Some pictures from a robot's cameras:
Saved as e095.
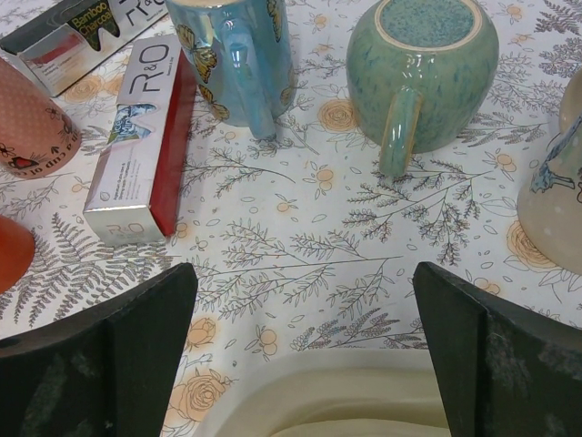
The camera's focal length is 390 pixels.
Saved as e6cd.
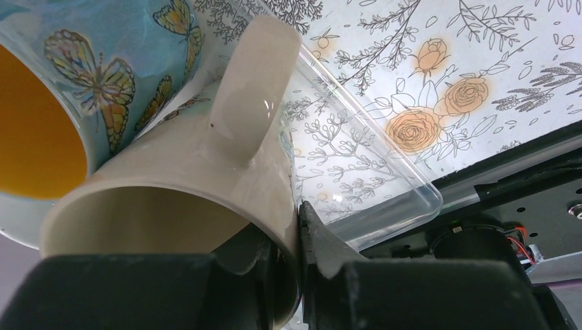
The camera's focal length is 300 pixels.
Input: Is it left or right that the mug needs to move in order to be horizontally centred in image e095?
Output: Right.
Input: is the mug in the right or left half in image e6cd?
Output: Left.
